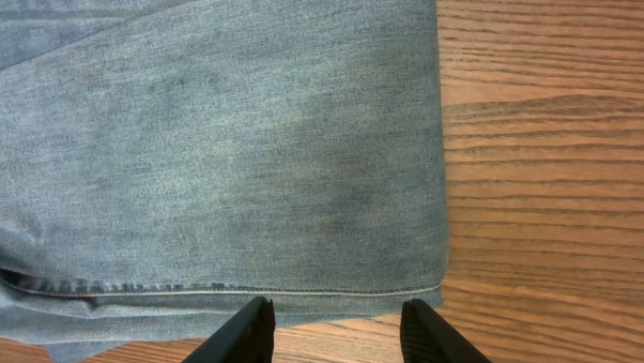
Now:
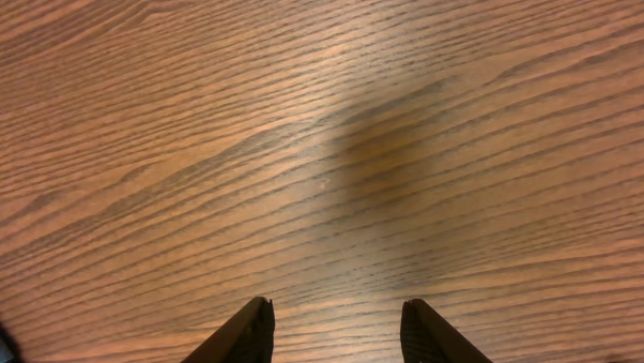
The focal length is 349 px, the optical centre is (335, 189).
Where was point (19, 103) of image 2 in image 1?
out of view
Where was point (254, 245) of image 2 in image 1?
[503, 209]
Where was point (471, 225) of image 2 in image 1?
out of view
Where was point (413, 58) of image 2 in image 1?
out of view
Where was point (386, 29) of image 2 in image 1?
out of view
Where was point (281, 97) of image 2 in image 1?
[620, 68]
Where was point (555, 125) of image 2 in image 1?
out of view
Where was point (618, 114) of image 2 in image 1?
out of view
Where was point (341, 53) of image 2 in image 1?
out of view
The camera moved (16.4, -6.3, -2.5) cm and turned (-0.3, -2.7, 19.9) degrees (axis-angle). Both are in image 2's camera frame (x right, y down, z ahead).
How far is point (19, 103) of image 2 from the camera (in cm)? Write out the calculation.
In image 1: out of view, so can't triangulate
Depth ≈ 22.0 cm
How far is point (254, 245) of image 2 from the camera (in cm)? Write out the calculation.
In image 1: (503, 209)
Lens distortion: small
With the camera's turn undone = (503, 209) rotated by (0.3, 2.7, -19.9) degrees = (520, 145)
Shift in x = 520 − 254 = 266 px
Pixels from centre = 520 − 335 = 185 px
Depth = (focal length × move right − pixels from centre × move ahead) / shift = (349 × 16.4 − 185 × (-2.5)) / 266 = (5723.6 − (-462.5)) / 266 = 6186.1 / 266 = 23.3 cm
